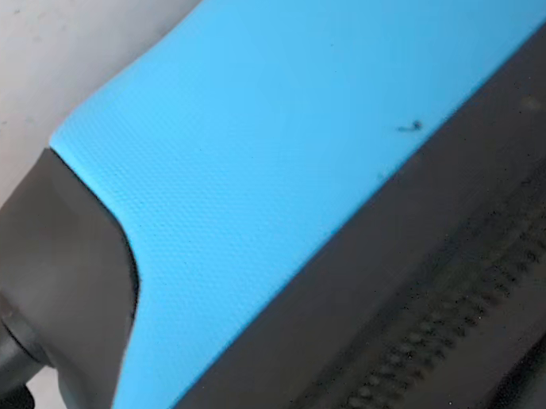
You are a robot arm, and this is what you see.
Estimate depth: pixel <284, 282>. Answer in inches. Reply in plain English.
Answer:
Pixel <284, 282> appears at a camera distance of 3.4 inches.
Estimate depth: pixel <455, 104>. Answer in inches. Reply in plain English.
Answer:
Pixel <455, 104> appears at a camera distance of 3.9 inches.
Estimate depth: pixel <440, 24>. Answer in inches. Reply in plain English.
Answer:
Pixel <440, 24> appears at a camera distance of 4.1 inches.
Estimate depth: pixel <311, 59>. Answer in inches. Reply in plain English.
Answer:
Pixel <311, 59> appears at a camera distance of 4.1 inches.
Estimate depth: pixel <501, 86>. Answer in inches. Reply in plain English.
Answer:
Pixel <501, 86> appears at a camera distance of 3.9 inches.
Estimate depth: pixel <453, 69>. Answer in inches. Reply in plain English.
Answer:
Pixel <453, 69> appears at a camera distance of 4.0 inches.
